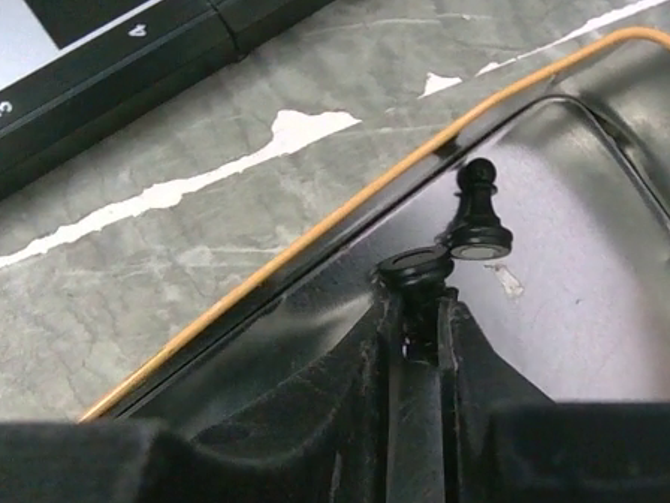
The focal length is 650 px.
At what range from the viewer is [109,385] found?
0.525 feet

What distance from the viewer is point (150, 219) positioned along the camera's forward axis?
6.39 inches

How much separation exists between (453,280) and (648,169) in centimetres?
5.9

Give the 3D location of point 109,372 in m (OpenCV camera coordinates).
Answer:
(-0.051, 0.027, 0.160)

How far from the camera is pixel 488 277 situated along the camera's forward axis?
161 mm

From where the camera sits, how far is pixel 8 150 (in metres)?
0.148

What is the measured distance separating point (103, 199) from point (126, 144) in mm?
14

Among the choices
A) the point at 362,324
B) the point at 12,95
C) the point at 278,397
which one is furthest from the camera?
the point at 12,95

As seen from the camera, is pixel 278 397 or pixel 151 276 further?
pixel 151 276

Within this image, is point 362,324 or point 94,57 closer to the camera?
point 362,324

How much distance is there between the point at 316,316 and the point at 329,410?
78 millimetres

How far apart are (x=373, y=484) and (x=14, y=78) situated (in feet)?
0.367

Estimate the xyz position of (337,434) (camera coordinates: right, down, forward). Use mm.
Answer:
(1, 20, 74)

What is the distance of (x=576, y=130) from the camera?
161mm

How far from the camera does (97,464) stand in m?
0.035

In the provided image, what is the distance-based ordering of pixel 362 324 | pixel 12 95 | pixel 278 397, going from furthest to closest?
pixel 12 95 → pixel 362 324 → pixel 278 397

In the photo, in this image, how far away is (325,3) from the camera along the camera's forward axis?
0.535 feet

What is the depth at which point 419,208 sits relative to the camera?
16.0 centimetres

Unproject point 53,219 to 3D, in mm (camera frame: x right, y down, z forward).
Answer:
(-64, -8, 162)

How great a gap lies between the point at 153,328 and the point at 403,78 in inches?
3.39

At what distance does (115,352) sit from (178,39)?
7.3 centimetres

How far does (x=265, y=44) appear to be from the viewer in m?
0.165
